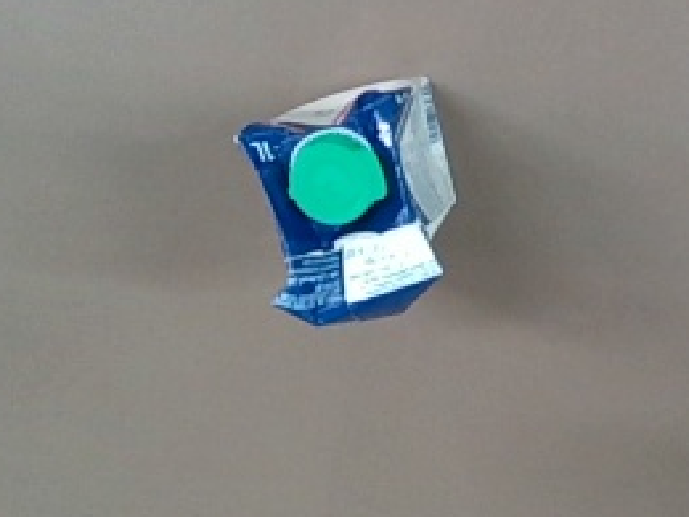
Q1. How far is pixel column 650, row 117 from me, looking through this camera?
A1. Maybe 53.3 cm.

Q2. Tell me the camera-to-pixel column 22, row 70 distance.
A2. Pixel column 22, row 70 sits about 57.2 cm away.

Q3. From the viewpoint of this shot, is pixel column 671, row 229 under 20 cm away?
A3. no

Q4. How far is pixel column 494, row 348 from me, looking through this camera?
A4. I'd say 56.9 cm.

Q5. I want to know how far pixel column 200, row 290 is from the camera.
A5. 58.4 cm or so.

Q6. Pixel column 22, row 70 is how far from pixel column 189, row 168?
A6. My estimate is 10.3 cm.

